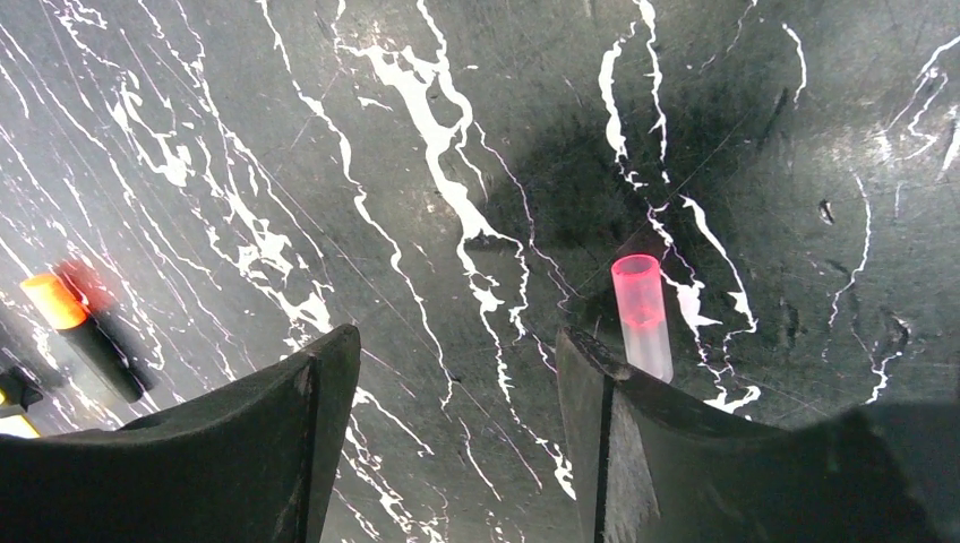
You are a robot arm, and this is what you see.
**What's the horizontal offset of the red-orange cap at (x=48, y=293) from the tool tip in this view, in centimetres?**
left 26.3 centimetres

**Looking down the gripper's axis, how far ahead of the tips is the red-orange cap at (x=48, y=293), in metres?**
0.109 metres

